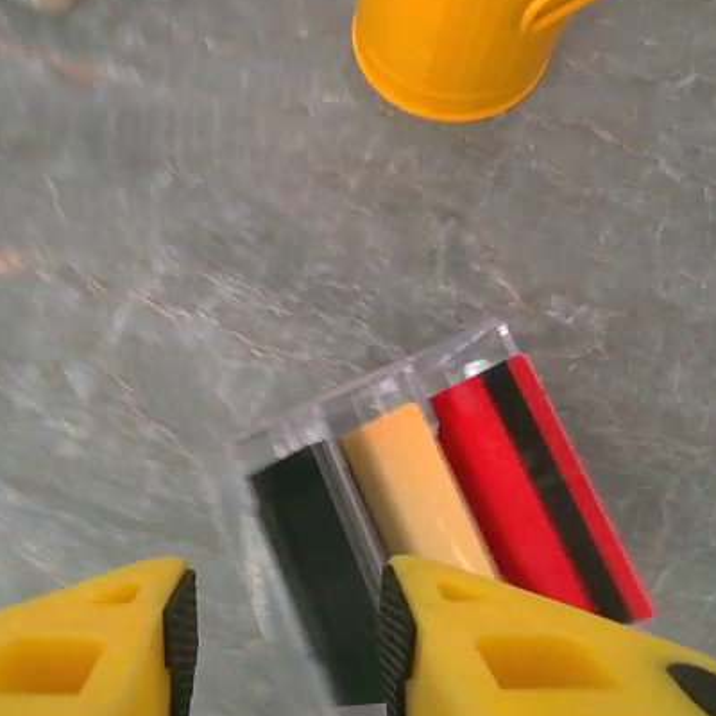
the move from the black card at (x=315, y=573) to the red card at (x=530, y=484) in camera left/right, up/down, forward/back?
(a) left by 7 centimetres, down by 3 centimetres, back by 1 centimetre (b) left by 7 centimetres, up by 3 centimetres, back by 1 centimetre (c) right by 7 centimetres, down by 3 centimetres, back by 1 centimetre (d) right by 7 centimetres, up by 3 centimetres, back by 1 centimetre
d
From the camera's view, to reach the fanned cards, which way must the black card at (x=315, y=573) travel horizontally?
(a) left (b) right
b
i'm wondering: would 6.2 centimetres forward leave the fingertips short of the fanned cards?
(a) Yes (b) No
a
